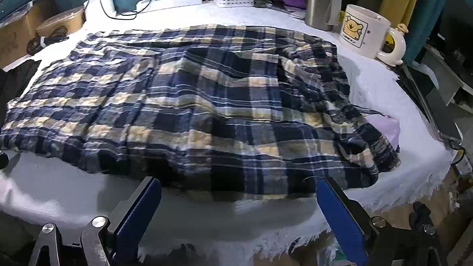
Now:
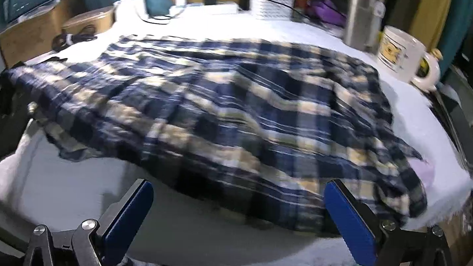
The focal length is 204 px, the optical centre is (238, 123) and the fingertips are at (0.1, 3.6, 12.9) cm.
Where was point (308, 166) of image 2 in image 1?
[265, 132]
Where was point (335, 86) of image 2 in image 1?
[281, 59]
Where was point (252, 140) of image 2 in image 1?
[205, 119]
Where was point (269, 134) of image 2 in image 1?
[223, 110]
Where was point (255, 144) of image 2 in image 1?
[207, 122]
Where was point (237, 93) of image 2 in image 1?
[188, 79]
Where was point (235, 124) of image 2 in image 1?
[188, 109]
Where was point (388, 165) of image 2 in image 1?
[343, 124]
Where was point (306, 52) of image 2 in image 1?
[262, 33]
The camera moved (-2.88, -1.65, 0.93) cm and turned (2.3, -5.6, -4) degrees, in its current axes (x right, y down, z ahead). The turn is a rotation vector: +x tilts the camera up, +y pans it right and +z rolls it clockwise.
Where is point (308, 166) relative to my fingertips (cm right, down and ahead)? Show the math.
In image 1: (265, 132)
Lens distortion: too large to triangulate
Depth ≈ 14.0 cm
Right of the camera ≈ 5.1 cm
Down from the camera ≈ 3.1 cm
From the fingertips = (right, down, depth) - fingertips = (5.1, 3.1, 14.0) - (0.1, 3.6, 12.9) = (5.0, -0.5, 1.1) cm
Would the fingertips close on that exact spot? maybe
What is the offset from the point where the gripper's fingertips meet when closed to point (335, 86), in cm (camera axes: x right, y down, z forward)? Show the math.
In image 1: (281, 59)
Lens distortion: too large to triangulate
Depth ≈ 19.0 cm
Right of the camera ≈ 9.9 cm
Down from the camera ≈ -3.8 cm
From the fingertips = (right, down, depth) - fingertips = (9.9, -3.8, 19.0) - (0.1, 3.6, 12.9) = (9.8, -7.4, 6.1) cm
Would the fingertips close on that exact spot? no
